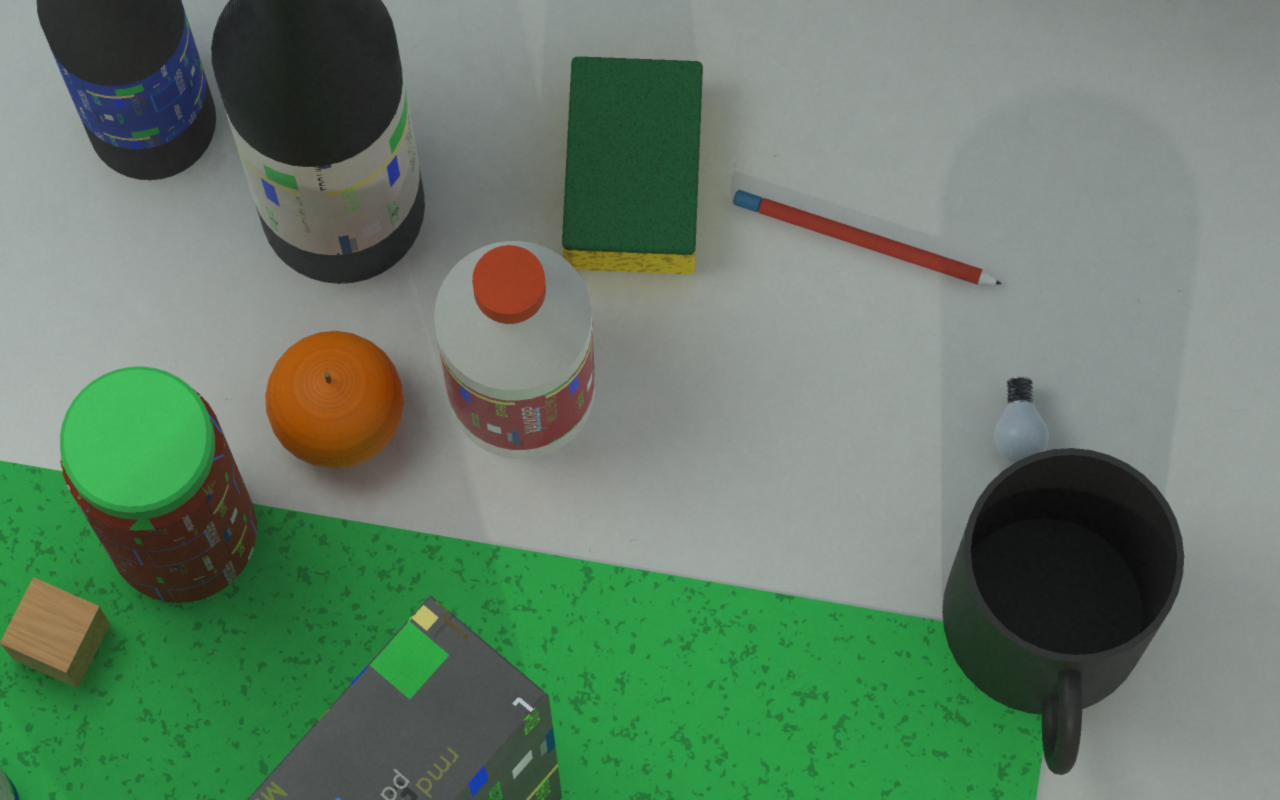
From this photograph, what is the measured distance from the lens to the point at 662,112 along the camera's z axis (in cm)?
156.3

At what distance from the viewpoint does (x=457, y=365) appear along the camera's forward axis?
4.760ft

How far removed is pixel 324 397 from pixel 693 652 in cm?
19.8

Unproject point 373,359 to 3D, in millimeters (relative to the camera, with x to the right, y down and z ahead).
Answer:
(-117, -18, 1513)

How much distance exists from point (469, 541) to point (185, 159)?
0.730 ft

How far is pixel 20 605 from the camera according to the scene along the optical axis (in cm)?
149.7

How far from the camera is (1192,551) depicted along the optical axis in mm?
1537

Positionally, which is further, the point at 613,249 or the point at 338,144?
the point at 613,249

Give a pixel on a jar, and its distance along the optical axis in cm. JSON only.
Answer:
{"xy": [158, 484], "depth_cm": 138.8}

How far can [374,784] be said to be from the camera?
1289 millimetres

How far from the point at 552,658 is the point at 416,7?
319 mm

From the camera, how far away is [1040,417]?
153.8cm

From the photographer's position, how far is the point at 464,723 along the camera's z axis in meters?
1.30

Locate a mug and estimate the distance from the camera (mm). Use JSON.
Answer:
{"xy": [1061, 587], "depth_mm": 1527}

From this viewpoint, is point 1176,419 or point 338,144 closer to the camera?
point 338,144

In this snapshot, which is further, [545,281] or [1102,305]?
[1102,305]

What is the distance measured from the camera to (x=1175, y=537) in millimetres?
1427

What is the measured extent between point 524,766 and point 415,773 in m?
0.08

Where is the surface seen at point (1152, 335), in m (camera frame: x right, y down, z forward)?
(0.233, -0.029, 1.567)
